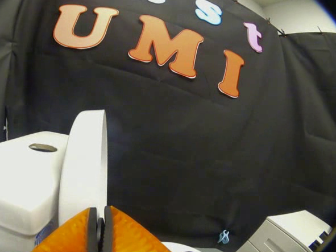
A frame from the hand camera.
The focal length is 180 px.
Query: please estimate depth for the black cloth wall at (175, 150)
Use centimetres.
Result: Around 112cm
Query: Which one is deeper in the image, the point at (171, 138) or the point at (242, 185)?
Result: The point at (242, 185)
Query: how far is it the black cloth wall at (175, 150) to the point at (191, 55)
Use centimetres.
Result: Around 67cm
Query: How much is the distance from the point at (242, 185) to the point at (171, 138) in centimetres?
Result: Around 75cm
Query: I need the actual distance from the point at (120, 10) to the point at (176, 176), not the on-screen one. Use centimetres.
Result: Around 126cm
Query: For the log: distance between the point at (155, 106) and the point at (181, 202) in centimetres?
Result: Around 76cm
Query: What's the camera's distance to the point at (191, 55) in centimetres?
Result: Around 106cm
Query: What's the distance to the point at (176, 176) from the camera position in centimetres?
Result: Around 114cm
